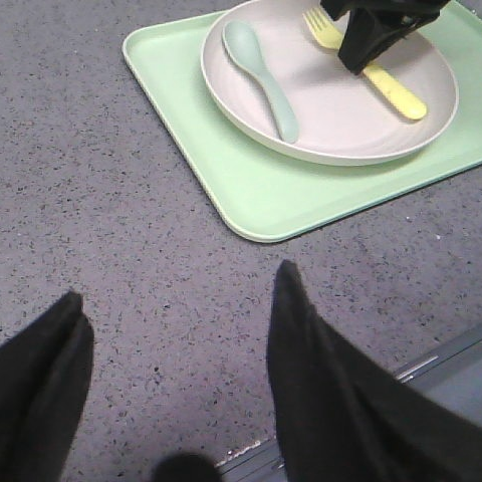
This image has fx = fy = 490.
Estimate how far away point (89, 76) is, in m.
0.454
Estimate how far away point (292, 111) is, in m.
0.416
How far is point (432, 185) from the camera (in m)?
0.400
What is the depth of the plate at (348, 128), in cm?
40.9
